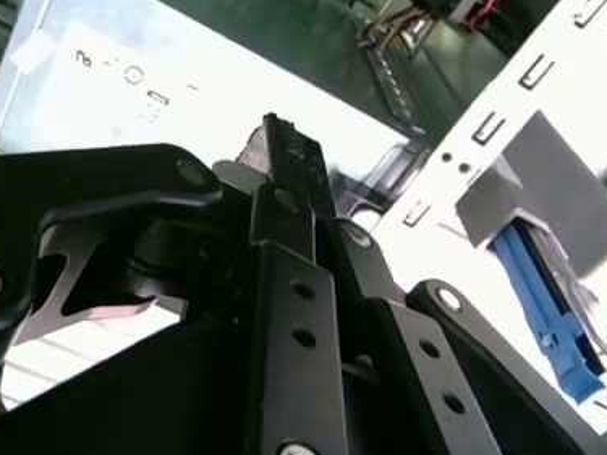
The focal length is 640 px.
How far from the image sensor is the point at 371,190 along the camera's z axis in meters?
0.230

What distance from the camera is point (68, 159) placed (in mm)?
99

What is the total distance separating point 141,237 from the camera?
0.104 metres

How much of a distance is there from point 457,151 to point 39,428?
0.570 ft

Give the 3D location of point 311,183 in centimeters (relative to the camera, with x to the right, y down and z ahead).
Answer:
(0.2, -0.9, 13.9)

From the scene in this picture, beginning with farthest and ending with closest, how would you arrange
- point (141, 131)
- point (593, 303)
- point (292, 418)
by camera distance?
1. point (593, 303)
2. point (141, 131)
3. point (292, 418)

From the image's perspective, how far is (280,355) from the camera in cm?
7.8

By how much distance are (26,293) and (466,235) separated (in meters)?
0.356

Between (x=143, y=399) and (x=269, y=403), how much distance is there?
0.015 metres

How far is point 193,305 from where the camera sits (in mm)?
110

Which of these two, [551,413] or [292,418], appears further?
[551,413]

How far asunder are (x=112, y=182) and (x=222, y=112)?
11.8 cm

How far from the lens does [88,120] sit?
0.697 ft

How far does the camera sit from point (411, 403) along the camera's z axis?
84 mm

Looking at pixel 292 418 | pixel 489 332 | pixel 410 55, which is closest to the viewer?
pixel 292 418

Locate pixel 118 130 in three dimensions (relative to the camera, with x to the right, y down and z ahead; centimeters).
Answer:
(-6.4, -3.4, 21.5)

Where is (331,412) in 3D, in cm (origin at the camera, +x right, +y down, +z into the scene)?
(0.3, 2.1, 7.3)

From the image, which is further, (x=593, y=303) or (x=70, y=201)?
(x=593, y=303)

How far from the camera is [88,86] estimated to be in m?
0.206

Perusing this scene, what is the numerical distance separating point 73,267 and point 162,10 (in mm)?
123

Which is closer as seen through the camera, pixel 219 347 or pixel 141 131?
pixel 219 347

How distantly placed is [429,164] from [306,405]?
15.4 cm

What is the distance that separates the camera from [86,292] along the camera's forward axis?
10.3cm
